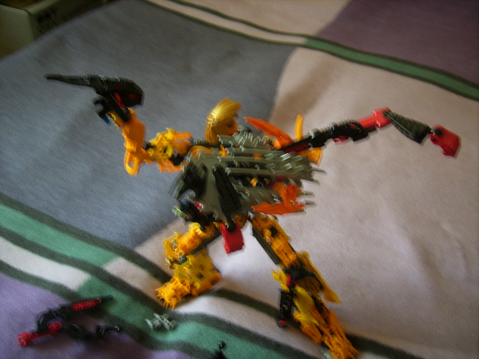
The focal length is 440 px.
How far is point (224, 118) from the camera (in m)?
0.446
